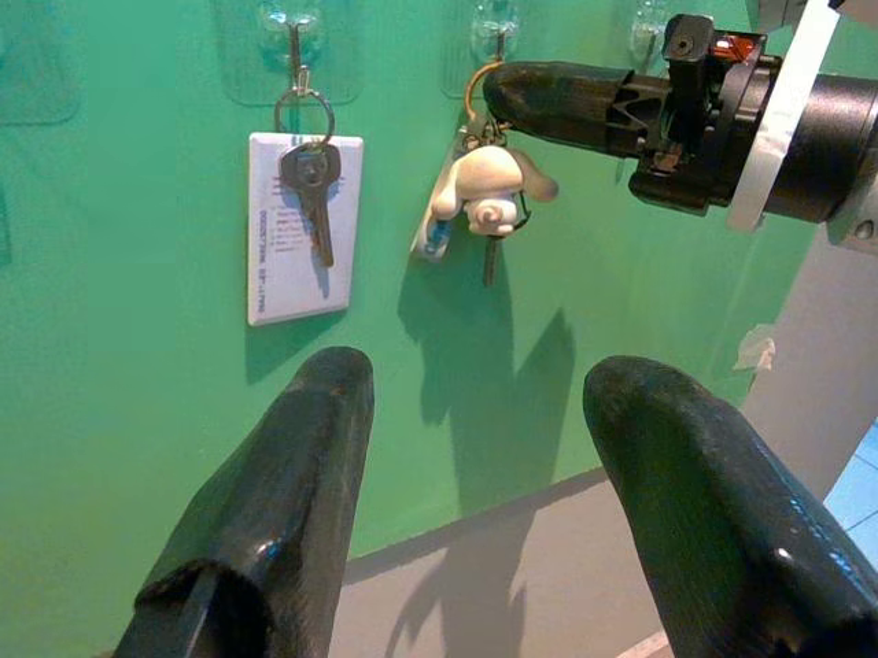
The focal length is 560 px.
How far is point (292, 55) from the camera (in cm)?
20.4
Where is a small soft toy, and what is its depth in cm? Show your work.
Location: (486, 178)
Opposite edges: (475, 232), (520, 152)
Size in pixels = sqrt((520 - 475)**2 + (232 - 152)**2) = 92 px
Physical size ~ 3.8 cm
Depth = focal length * physical size / size in pixels = 560 * 3.8 / 92 = 23.1 cm
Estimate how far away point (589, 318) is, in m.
0.363
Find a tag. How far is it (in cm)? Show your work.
Location: (291, 287)
Opposite edges: (248, 229), (355, 231)
Size in pixels = sqrt((355 - 248)**2 + (231 - 229)**2) = 107 px
Physical size ~ 4.7 cm
Depth = focal length * physical size / size in pixels = 560 * 4.7 / 107 = 24.6 cm
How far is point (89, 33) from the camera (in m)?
0.172
